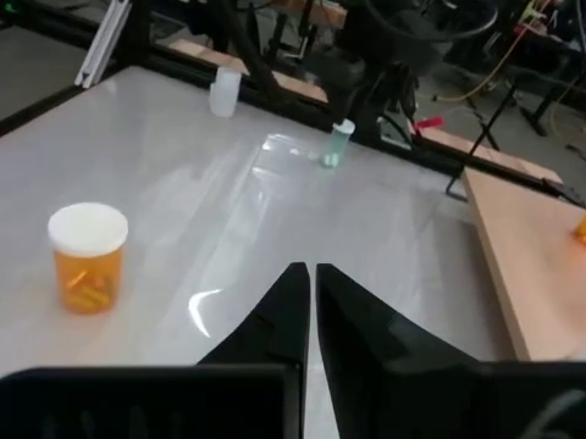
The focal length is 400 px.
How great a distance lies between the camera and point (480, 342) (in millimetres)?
355

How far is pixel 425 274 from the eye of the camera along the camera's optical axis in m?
0.407

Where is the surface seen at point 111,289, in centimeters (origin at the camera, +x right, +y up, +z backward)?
(-12.2, -4.7, -26.2)

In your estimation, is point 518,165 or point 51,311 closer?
point 51,311

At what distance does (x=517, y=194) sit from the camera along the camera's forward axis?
508 millimetres

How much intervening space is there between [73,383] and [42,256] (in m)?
0.304

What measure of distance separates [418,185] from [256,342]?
52.2cm

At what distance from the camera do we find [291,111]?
0.590 m

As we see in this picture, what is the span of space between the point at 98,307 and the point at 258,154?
282 mm

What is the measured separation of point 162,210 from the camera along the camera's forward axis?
1.198ft

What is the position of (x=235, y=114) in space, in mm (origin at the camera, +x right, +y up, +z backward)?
(-82, 149, -557)

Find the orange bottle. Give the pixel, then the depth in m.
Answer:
(87, 255), 0.227 m

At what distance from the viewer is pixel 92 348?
247 mm

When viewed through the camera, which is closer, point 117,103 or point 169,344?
point 169,344

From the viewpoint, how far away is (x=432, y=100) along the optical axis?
3597 millimetres

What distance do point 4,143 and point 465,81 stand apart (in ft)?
13.390

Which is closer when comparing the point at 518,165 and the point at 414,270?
the point at 414,270

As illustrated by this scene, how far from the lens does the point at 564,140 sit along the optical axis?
12.061ft
